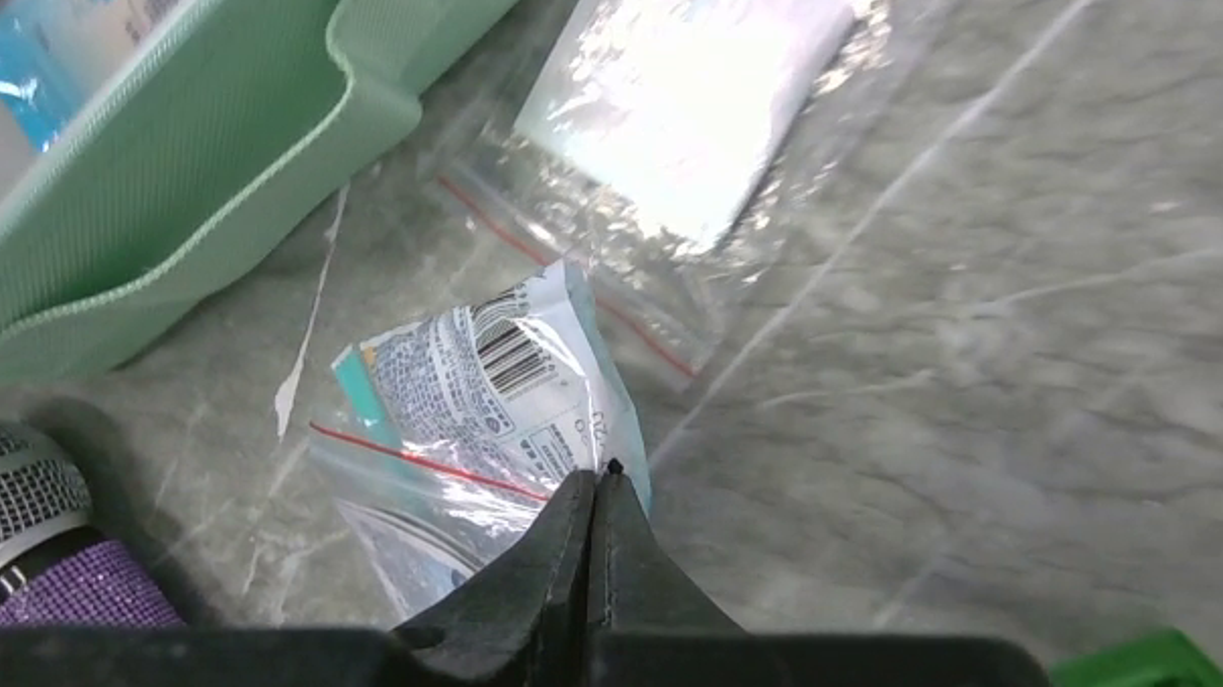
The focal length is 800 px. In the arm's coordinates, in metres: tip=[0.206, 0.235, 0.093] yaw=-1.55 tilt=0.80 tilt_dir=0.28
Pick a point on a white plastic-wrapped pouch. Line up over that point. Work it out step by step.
White plastic-wrapped pouch: pixel (478, 404)
Where the gripper would land: (684, 426)
Offset right in the picture ≈ -0.025 m
Offset up in the picture ≈ 0.015 m
Picture right, in the arm's axes = (cos(yaw), sin(yaw)) = (cos(-1.55), sin(-1.55)) = (0.021, -1.000)
Picture up, in the arm's axes = (-sin(yaw), cos(yaw)) = (1.000, 0.021)
Move = offset right * picture right + offset up * picture up = -0.025 * (0.021, -1.000) + 0.015 * (1.000, 0.021) = (0.014, 0.025) m
Target = tip + move = (0.206, 0.235) + (0.014, 0.025) = (0.220, 0.260) m
Distance to move = sqrt(0.014^2 + 0.025^2) = 0.029 m
Lined up already (within 0.02 m)? 0.029 >= 0.02, so no
